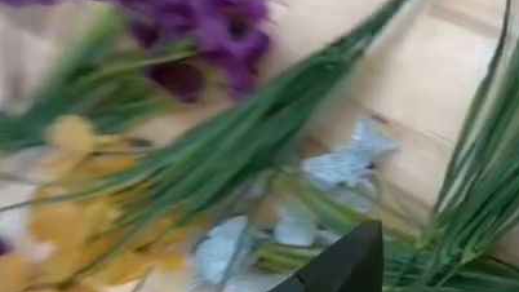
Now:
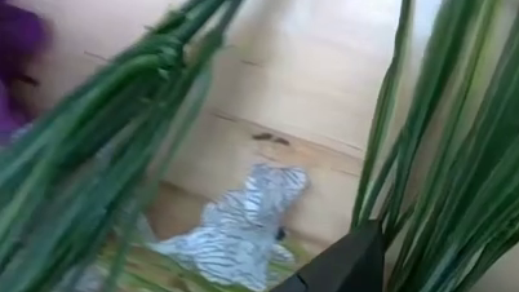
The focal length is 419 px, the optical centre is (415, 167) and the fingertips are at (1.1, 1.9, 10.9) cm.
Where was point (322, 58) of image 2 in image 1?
[417, 75]
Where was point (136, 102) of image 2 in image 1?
[312, 80]
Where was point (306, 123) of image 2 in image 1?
[400, 112]
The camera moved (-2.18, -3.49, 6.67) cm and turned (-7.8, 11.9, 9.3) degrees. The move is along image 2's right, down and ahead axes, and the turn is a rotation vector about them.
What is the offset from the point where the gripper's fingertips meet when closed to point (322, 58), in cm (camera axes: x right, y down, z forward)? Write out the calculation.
Same point in image 1: (417, 75)
Lens distortion: small
Corrected for the turn = (417, 75) rotated by (7.8, -11.9, -9.3) degrees = (306, 18)
Shift in y = 18 − 58 = -40 px
Pixels from centre = 18 − 167 = -149 px
Depth = (focal length × move down − pixels from centre × move ahead) ÷ shift = (419 × (-3.49) − (-149) × 6.67) ÷ (-40) = (-1462.31 − (-993.83)) ÷ (-40) = -468.48 ÷ (-40) = 11.7 cm
Right of the camera = (x − centre x) × depth ÷ focal length = (322 − 415) × 11.7 ÷ 419 = -2.6 cm
Down from the camera = (y − centre y) × depth ÷ focal length = (58 − 167) × 11.7 ÷ 419 = -3.0 cm
Offset = (right, down, depth) − fingertips = (-2.6, -3.0, 11.7) − (1.1, 1.9, 10.9) = (-3.7, -4.9, 0.8) cm
Between the fingers? no
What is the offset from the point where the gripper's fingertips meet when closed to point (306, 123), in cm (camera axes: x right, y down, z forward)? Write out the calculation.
Same point in image 1: (400, 112)
Lens distortion: small
Corrected for the turn = (400, 112) rotated by (7.8, -11.9, -9.3) degrees = (295, 61)
Shift in y = 61 − 123 = -62 px
Pixels from centre = 61 − 167 = -106 px
Depth = (focal length × move down − pixels from centre × move ahead) ÷ shift = (419 × (-3.49) − (-106) × 6.67) ÷ (-62) = (-1462.31 − (-707.02)) ÷ (-62) = -755.29 ÷ (-62) = 12.2 cm
Right of the camera = (x − centre x) × depth ÷ focal length = (306 − 415) × 12.2 ÷ 419 = -3.2 cm
Down from the camera = (y − centre y) × depth ÷ focal length = (123 − 167) × 12.2 ÷ 419 = -1.3 cm
Offset = (right, down, depth) − fingertips = (-3.2, -1.3, 12.2) − (1.1, 1.9, 10.9) = (-4.3, -3.2, 1.3) cm
Between the fingers? no
